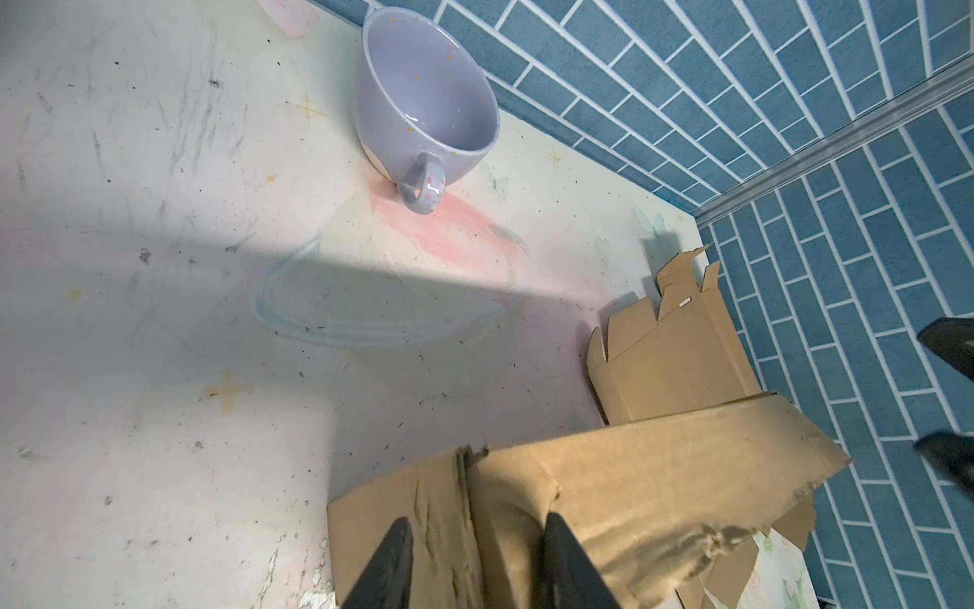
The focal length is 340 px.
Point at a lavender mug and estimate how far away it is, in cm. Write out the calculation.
Pixel: (427, 117)
Edge pixels: (364, 150), (464, 49)
Apparent span = √((464 − 364)² + (150 − 49)²) = 142 px
Actual span ≈ 12.4 cm
Depth = focal length × actual span ÷ apparent span = 340 × 12.4 ÷ 142 = 29.7 cm
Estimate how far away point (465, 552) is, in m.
0.087
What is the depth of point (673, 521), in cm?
12.3
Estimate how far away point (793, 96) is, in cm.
53.0
